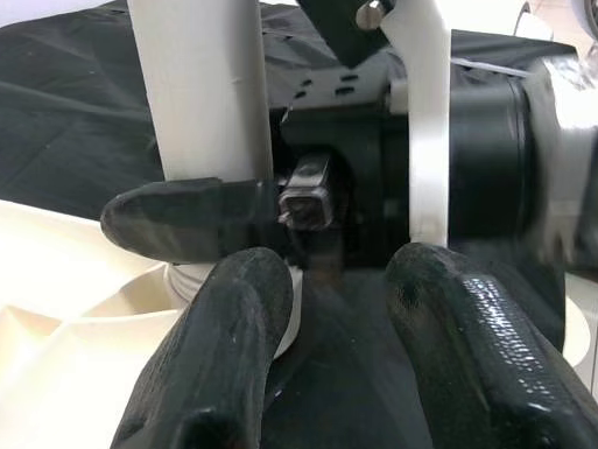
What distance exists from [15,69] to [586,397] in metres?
0.554

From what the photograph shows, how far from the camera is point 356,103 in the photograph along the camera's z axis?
5.01 inches

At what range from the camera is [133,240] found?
149 mm

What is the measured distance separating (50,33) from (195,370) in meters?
0.640

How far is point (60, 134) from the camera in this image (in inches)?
14.04

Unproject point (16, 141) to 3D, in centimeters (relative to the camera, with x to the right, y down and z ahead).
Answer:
(-21.0, -6.2, 35.0)

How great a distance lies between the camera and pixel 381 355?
0.651 ft

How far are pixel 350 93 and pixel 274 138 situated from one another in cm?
3.3

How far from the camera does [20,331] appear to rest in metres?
0.184

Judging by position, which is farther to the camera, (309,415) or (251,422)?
(309,415)

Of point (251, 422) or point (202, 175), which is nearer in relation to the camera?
point (251, 422)

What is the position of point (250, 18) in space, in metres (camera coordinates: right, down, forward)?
(-0.014, -0.059, 0.137)

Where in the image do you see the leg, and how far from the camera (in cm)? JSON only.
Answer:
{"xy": [199, 68], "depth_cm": 13.7}

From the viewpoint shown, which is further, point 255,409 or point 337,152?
point 337,152

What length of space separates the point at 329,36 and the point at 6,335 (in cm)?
16.6

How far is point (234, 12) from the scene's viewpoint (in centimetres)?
13.3

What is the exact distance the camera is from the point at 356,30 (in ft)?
0.357

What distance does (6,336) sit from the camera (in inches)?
7.15
